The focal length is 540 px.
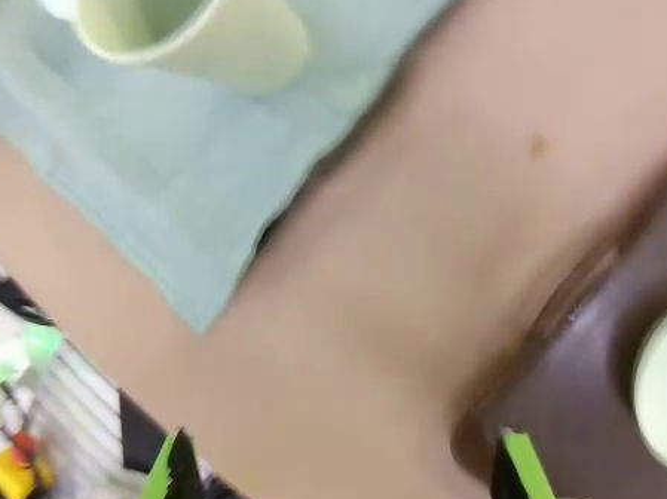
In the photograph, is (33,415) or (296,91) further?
(33,415)

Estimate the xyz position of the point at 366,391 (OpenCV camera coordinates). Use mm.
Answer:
(24, 102, 379)

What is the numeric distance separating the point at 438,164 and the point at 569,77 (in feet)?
0.35

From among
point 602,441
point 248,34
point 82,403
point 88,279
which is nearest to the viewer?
point 248,34

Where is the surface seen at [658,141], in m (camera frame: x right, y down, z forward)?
(0.216, -0.076, 0.311)

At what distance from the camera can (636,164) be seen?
1.040 ft

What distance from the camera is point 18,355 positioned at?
60.9cm

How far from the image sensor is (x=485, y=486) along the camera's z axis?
365mm

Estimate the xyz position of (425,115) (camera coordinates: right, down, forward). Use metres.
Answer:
(0.061, -0.090, 0.349)

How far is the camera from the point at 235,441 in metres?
0.41

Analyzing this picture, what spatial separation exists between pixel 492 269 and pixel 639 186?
0.12 metres

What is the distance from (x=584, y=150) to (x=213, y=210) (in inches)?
10.07

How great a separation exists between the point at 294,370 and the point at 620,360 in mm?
235

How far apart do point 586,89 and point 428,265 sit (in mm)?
161

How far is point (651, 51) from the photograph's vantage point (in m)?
0.31

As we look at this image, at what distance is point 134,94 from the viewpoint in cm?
38.6

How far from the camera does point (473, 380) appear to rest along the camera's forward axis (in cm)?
35.9

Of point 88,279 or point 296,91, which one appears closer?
point 296,91

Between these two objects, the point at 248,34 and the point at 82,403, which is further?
the point at 82,403

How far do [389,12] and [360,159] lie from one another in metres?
0.10

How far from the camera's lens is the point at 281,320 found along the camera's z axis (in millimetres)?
389

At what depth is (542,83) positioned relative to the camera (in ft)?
1.08

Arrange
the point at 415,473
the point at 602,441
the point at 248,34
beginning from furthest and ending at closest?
the point at 415,473 → the point at 602,441 → the point at 248,34
